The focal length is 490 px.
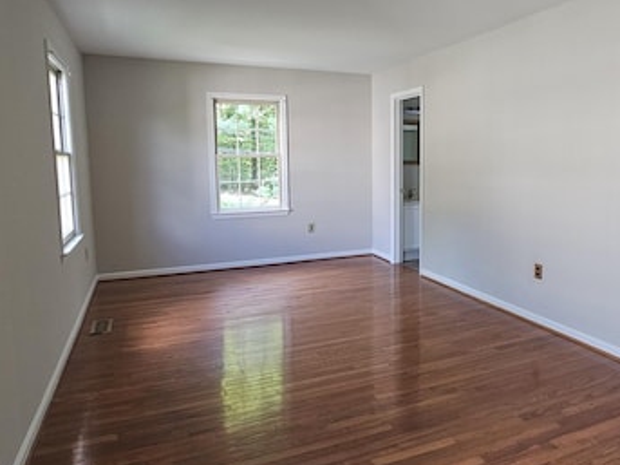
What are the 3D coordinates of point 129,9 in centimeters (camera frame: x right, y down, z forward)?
(-129, -162, 362)

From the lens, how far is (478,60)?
420 centimetres

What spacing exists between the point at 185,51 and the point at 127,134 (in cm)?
115

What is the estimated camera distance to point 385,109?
5996 mm

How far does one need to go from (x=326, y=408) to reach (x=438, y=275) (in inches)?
110

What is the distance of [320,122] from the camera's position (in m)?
6.18

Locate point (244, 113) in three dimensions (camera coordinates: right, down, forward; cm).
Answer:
(-76, -145, 595)

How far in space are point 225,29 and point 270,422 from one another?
3.12 meters

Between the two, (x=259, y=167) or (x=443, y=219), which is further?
(x=259, y=167)

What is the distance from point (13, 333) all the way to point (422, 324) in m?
2.75

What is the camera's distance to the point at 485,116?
4165mm

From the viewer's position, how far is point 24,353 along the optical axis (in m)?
2.45

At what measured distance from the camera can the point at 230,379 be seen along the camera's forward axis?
3.14 metres

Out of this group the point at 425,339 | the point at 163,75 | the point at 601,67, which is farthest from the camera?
the point at 163,75

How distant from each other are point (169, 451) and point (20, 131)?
170 centimetres

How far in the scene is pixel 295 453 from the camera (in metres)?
2.33

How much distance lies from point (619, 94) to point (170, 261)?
480 cm

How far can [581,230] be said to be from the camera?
330cm

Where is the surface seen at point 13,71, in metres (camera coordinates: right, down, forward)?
(-1.39, -0.77, 2.45)

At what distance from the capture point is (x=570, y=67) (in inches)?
128

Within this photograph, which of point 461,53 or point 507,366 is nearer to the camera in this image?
point 507,366

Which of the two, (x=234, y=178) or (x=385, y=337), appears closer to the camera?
(x=385, y=337)

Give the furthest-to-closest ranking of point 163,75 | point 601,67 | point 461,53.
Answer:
point 163,75, point 461,53, point 601,67
